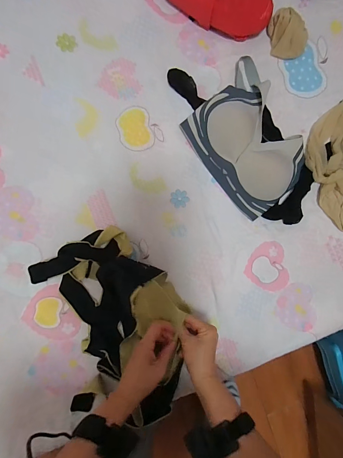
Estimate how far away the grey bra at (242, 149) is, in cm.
56.2
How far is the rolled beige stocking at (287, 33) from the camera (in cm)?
57.9
